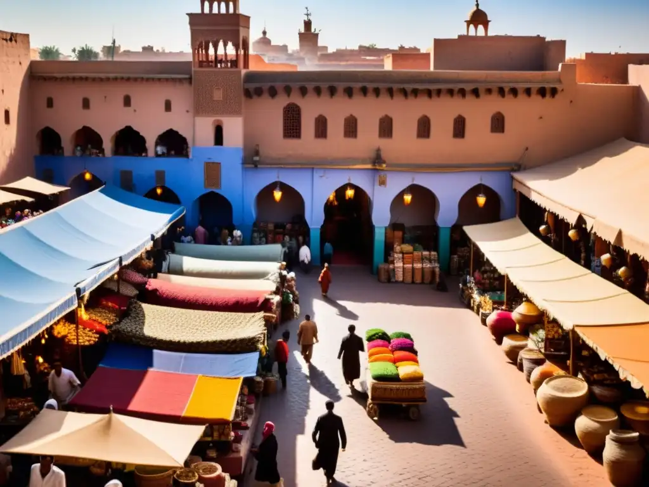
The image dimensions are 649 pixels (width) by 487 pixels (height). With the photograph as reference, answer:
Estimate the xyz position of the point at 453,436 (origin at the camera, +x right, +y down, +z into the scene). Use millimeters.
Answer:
(2074, 3103, 12961)

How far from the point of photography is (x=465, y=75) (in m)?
23.4

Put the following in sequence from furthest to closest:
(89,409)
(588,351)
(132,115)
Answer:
(132,115)
(588,351)
(89,409)

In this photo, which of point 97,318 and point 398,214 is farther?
point 398,214

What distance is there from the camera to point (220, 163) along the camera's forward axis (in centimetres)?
2416

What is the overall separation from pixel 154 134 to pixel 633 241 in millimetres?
15396

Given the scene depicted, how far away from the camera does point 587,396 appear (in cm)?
1266

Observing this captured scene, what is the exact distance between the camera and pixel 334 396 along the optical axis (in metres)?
14.6

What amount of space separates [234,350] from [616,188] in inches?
350

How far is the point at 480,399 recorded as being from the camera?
14484mm

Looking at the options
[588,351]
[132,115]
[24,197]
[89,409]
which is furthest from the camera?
[132,115]

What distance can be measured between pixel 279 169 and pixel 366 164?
258cm

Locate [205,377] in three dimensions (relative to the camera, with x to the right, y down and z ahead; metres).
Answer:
(-1.85, 2.07, 12.45)

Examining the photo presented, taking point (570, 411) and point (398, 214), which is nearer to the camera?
point (570, 411)

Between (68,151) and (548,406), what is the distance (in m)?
17.2

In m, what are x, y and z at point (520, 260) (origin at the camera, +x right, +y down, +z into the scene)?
(4.28, 0.38, 17.64)

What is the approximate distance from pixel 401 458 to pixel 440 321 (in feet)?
23.9

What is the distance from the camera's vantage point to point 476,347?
17281 mm

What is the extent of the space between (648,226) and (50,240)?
10.7 m

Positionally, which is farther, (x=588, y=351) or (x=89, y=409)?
(x=588, y=351)

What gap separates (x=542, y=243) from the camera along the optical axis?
730 inches

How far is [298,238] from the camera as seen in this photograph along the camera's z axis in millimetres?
24797

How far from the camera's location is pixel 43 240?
14.8m
